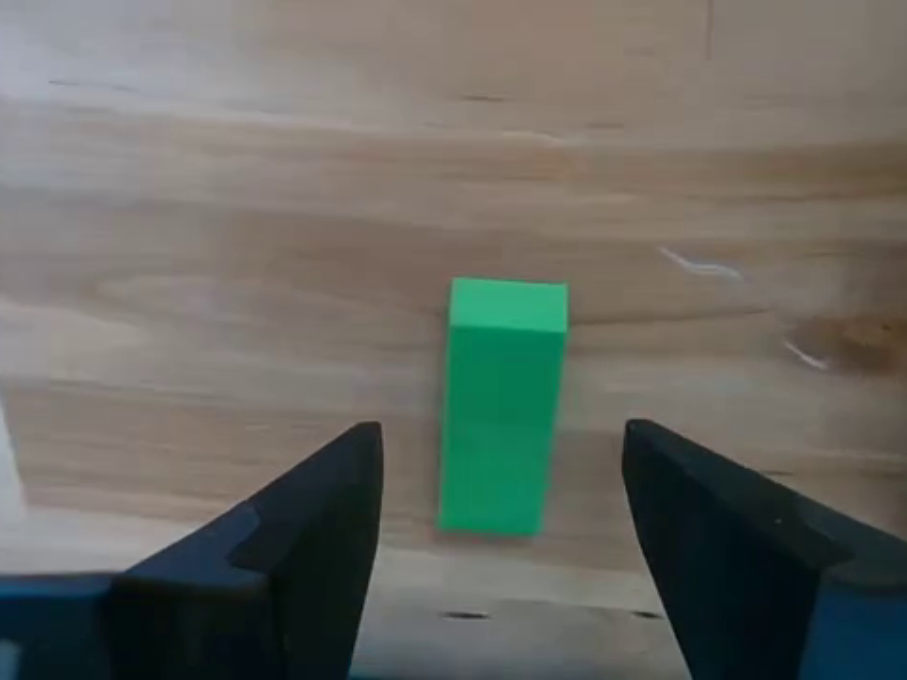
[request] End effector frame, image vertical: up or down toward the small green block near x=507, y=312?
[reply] It's up.
